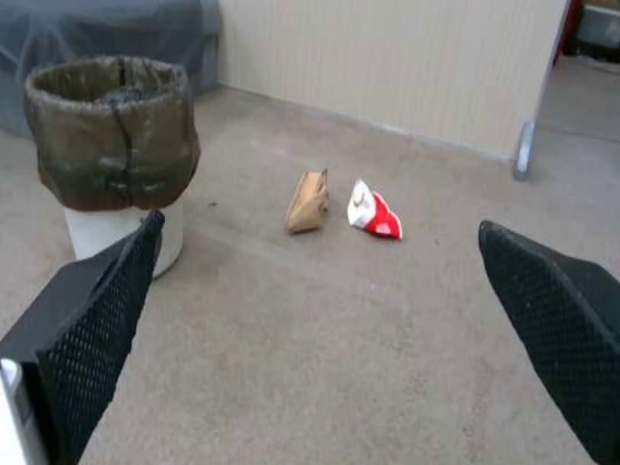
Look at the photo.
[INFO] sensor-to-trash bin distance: 0.55 m.
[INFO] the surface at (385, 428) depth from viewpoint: 0.51 m.
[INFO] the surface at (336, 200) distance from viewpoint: 0.99 m.
